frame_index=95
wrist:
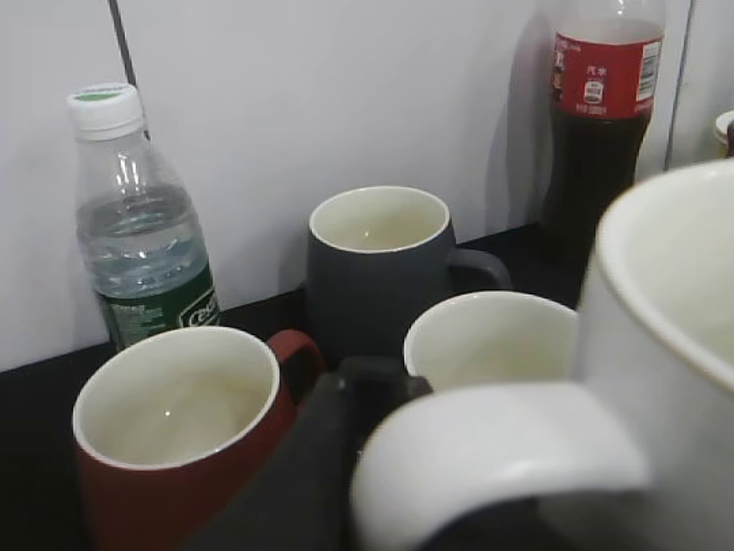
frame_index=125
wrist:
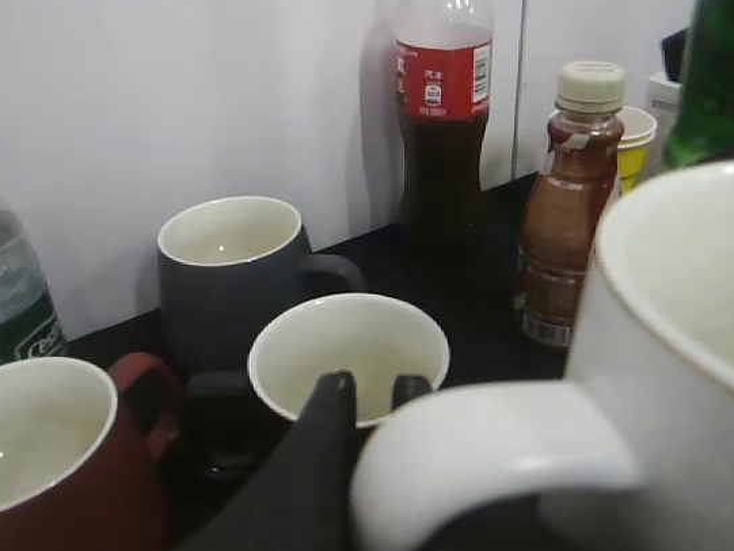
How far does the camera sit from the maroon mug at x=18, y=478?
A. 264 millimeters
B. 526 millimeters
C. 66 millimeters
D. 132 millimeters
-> A.
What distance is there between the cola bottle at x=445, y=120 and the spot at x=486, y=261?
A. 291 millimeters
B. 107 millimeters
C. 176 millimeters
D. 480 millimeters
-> B.
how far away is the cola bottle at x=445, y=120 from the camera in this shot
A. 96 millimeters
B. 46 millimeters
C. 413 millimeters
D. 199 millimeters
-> C.
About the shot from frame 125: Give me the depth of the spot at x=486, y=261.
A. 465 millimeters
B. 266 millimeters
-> A.
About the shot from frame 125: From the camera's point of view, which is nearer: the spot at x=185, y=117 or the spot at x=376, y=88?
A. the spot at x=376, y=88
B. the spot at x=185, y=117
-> B.
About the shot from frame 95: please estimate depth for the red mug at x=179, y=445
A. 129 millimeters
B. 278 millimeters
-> B.
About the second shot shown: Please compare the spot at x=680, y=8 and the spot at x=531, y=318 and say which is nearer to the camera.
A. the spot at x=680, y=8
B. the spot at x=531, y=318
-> B.
